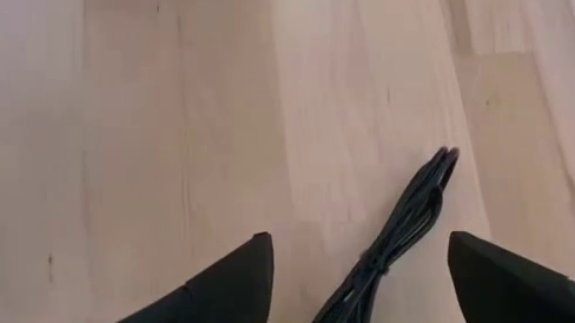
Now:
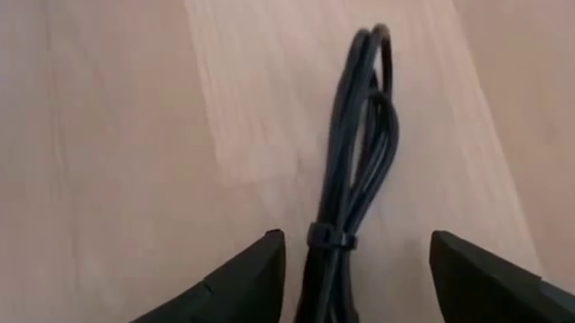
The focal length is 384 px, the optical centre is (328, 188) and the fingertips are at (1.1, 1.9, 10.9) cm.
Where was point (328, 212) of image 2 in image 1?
[379, 247]
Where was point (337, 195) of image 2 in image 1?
[388, 238]
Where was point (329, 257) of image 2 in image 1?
[369, 273]
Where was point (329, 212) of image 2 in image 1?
[380, 247]
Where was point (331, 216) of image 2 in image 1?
[380, 249]
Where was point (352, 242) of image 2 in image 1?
[385, 270]
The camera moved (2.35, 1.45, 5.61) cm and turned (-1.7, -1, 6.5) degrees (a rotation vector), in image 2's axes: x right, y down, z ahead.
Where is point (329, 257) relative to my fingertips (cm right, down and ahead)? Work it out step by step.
Same point in image 1: (369, 273)
Lens distortion: small
Without the rotation = (369, 273) rotated by (1.7, 1, -6.5) degrees = (384, 256)
Parallax in x = 384 - 329 = 55 px
Pixels from centre = 384 - 328 = 56 px
Depth = (focal length × move right - pixels from centre × move ahead) / parallax = (384 × 2.35 - 56 × 5.61) / 55 = (902.4 - 314.16) / 55 = 588.24 / 55 = 10.7 cm
Right of the camera = (x - centre x) × depth / focal length = (329 - 328) × 10.7 / 384 = 0.0 cm
Down from the camera = (y - centre y) × depth / focal length = (257 - 188) × 10.7 / 384 = 1.9 cm
From the fingertips = (right, down, depth) - fingertips = (0.0, 1.9, 10.7) - (1.1, 1.9, 10.9) = (-1.1, 0.0, -0.2) cm
Is that point where the fingertips would close? yes
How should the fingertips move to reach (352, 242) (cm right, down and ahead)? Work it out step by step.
Same point in image 1: (385, 270)
Lens distortion: small
Without the rotation = (385, 270) rotated by (1.7, 1, -6.5) degrees = (400, 251)
Parallax in x = 400 - 352 = 48 px
Pixels from centre = 400 - 328 = 72 px
Depth = (focal length × move right - pixels from centre × move ahead) / parallax = (384 × 2.35 - 72 × 5.61) / 48 = (902.4 - 403.92) / 48 = 498.48 / 48 = 10.4 cm
Right of the camera = (x - centre x) × depth / focal length = (352 - 328) × 10.4 / 384 = 0.7 cm
Down from the camera = (y - centre y) × depth / focal length = (242 - 188) × 10.4 / 384 = 1.5 cm
From the fingertips = (right, down, depth) - fingertips = (0.7, 1.5, 10.4) - (1.1, 1.9, 10.9) = (-0.4, -0.4, -0.5) cm
Is that point where the fingertips would close? yes
